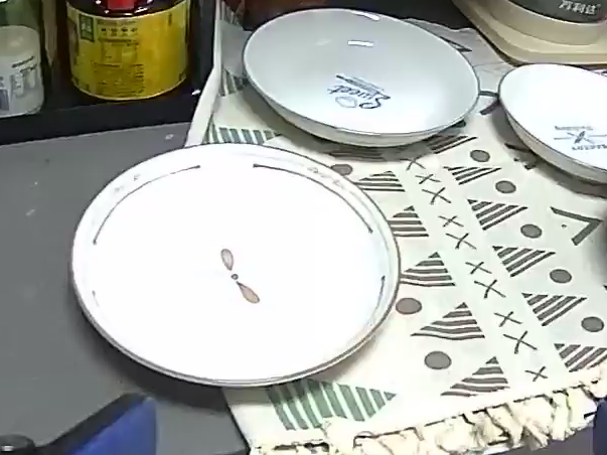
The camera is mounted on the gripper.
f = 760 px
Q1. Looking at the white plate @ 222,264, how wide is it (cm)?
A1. 19.6 centimetres

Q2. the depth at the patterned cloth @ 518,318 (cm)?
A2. 48.1 centimetres

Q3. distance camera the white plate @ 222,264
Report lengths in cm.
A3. 46.6 centimetres

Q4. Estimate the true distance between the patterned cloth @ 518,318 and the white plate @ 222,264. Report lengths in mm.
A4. 192 millimetres

